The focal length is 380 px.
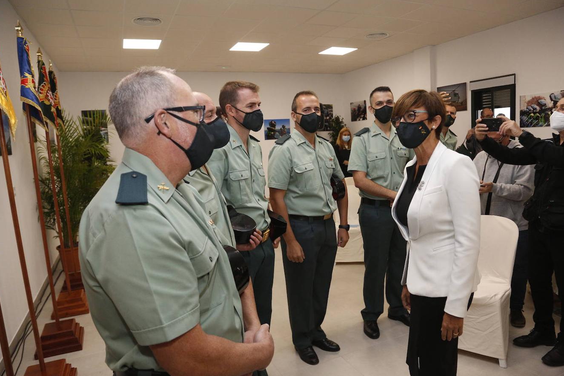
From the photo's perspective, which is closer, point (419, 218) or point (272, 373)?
point (419, 218)

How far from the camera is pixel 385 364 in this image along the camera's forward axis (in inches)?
102

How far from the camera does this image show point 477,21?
5867 mm

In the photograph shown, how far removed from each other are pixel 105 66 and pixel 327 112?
5750 millimetres

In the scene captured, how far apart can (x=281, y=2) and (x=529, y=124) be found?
4217mm

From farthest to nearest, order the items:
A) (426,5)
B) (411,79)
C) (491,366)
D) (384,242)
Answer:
(411,79) > (426,5) > (384,242) > (491,366)

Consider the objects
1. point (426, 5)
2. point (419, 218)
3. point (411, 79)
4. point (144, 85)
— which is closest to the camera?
point (144, 85)

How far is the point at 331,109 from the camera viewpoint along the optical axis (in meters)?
10.9

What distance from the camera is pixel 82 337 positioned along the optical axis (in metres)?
3.26

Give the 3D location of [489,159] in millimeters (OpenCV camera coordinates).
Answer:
(1803, -248, 3266)

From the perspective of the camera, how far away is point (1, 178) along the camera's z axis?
3147mm

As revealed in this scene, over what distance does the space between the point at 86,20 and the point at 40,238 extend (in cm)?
282

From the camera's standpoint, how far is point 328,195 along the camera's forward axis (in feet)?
9.21

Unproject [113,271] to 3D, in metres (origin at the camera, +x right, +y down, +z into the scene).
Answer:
(-0.38, 0.19, 0.85)

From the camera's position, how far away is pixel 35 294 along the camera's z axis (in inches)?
153

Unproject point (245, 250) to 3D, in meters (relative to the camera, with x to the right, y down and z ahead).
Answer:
(-0.20, 0.34, 2.07)

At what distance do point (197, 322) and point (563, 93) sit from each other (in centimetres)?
296

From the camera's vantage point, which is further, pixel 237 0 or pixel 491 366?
pixel 237 0

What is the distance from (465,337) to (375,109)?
1830 mm

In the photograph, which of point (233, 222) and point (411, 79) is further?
point (411, 79)

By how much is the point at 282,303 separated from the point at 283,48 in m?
5.16

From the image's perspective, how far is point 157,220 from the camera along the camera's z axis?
876mm

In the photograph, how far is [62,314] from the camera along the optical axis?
12.1ft
